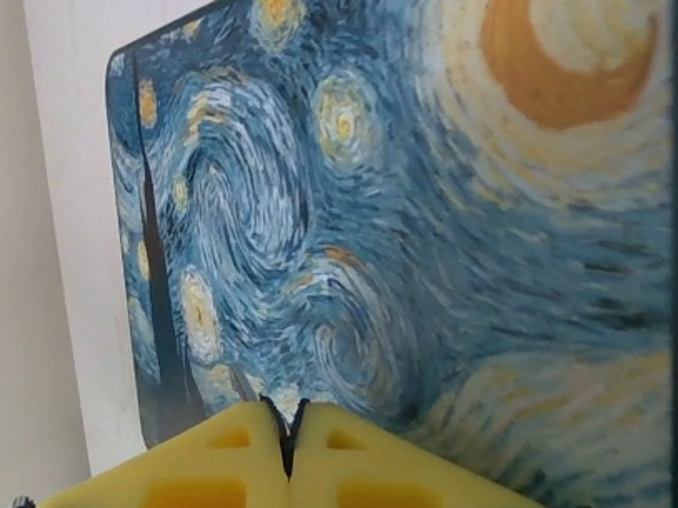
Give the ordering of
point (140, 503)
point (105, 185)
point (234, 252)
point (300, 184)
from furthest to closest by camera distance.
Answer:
point (105, 185), point (234, 252), point (300, 184), point (140, 503)

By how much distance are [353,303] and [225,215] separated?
0.044m

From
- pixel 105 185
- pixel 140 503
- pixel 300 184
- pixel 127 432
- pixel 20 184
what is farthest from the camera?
pixel 20 184

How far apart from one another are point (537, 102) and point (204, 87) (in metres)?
0.084

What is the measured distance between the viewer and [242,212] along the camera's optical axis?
0.126 meters

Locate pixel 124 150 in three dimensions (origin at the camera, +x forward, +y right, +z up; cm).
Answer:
(17.9, -6.1, 2.9)

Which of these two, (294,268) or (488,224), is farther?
(294,268)

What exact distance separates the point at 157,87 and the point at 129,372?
1.261ft

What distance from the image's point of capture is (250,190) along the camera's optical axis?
122 millimetres

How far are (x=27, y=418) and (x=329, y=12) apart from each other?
76.0 centimetres

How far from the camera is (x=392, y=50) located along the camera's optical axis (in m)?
0.085

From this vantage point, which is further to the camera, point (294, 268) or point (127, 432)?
point (127, 432)

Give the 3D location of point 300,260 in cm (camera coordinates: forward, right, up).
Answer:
(11.0, -0.7, -0.1)

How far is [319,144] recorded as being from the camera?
0.332 feet

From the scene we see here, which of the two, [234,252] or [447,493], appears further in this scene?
[234,252]

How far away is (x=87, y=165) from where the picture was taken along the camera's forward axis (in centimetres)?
52.0

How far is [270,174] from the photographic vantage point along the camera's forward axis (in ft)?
0.377

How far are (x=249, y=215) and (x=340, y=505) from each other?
64mm

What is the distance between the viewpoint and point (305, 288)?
11.0cm

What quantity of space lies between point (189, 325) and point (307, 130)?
7.3 centimetres

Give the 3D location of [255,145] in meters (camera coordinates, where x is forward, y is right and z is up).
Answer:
(0.118, -0.015, 0.020)

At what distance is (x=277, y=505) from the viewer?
0.067m

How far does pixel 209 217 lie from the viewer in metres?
0.138
